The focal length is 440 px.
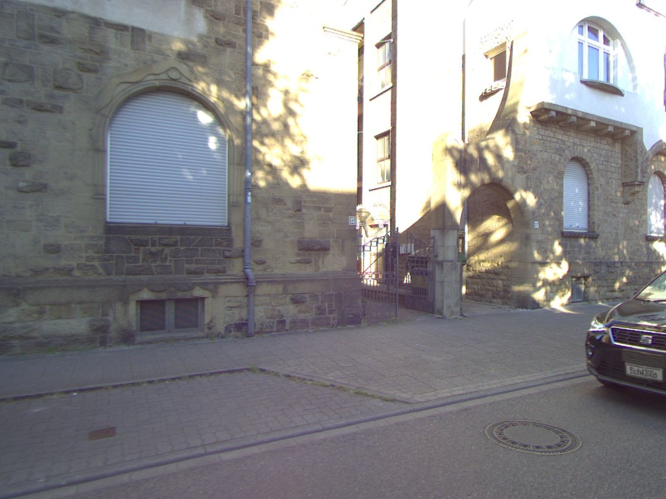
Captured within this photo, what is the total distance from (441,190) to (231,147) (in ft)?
15.2

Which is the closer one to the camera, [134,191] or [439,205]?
[134,191]

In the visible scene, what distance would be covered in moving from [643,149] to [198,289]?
13.0m

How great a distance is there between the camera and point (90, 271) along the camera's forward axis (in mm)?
6662

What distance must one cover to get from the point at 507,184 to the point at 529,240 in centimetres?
155

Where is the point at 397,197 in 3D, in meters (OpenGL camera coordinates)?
(2.41, 1.83, -15.95)

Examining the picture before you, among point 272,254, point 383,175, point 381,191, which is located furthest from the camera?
point 383,175

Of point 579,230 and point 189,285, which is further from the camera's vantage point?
point 579,230

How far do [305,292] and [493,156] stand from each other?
18.6 feet

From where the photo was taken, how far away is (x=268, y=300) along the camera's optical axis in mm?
7713

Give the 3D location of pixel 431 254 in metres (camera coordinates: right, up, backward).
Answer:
(2.23, -0.11, -9.64)

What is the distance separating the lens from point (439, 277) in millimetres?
9520

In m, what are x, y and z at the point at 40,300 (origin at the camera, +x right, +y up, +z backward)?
(-3.98, -0.67, -6.32)

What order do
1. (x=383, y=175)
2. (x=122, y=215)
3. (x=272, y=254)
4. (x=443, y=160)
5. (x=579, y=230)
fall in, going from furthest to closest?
1. (x=383, y=175)
2. (x=579, y=230)
3. (x=443, y=160)
4. (x=272, y=254)
5. (x=122, y=215)

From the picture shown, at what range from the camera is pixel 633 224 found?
12865 millimetres

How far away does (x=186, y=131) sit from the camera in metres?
7.44

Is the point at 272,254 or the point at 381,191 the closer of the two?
the point at 272,254

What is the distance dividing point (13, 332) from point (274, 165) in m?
4.41

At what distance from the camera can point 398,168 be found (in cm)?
1592

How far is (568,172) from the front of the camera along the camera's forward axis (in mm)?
11824

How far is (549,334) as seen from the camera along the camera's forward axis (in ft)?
25.0

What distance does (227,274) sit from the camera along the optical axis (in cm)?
748

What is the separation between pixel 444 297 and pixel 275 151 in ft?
15.5
